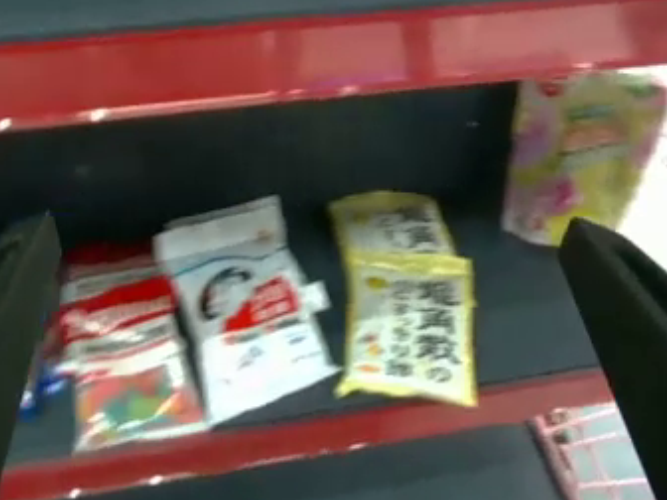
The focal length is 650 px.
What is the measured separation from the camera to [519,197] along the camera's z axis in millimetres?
794

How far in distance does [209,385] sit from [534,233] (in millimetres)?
426

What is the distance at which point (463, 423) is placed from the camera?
672 mm

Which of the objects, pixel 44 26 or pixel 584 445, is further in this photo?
pixel 584 445

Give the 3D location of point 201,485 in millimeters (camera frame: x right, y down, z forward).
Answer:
(-196, 350, 946)

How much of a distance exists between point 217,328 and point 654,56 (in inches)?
16.84

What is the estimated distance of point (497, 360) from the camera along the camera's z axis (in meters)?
0.69

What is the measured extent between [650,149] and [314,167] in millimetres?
374

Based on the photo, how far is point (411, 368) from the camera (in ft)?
2.11

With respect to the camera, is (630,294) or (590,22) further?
(590,22)

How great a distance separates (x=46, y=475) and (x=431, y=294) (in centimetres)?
42.1

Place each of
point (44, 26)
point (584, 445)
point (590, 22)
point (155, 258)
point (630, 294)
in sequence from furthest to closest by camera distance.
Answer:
point (584, 445), point (155, 258), point (590, 22), point (44, 26), point (630, 294)

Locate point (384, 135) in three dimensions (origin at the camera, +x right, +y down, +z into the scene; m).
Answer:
(0.057, -0.132, 0.774)

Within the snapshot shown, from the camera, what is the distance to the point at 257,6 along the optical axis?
329mm

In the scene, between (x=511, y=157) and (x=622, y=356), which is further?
(x=511, y=157)

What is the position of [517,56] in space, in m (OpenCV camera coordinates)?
(0.097, -0.103, 0.364)

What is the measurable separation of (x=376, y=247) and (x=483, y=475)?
1.505 feet

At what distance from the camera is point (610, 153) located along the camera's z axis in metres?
0.76

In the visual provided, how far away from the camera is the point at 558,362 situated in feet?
2.28

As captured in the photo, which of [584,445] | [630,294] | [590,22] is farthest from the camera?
[584,445]

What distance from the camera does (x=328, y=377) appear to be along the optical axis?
0.64 meters

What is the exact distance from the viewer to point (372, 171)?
0.81 m

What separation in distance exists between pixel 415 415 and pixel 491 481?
0.43 m
